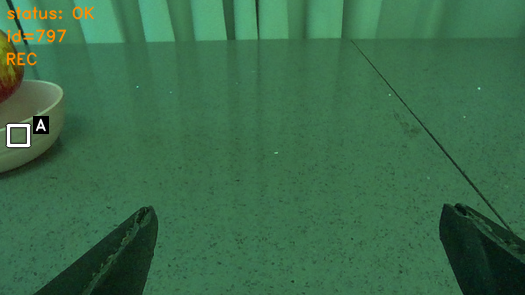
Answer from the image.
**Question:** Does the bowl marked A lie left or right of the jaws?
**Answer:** Left.

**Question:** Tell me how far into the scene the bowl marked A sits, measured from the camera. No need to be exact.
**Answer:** 29 cm.

